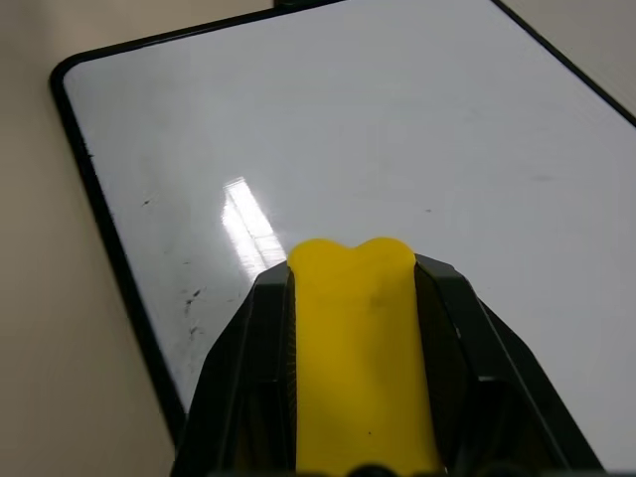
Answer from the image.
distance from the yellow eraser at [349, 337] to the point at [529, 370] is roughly 0.034 m
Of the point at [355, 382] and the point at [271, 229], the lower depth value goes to the point at [355, 382].
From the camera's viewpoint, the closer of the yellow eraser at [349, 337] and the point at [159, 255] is the yellow eraser at [349, 337].
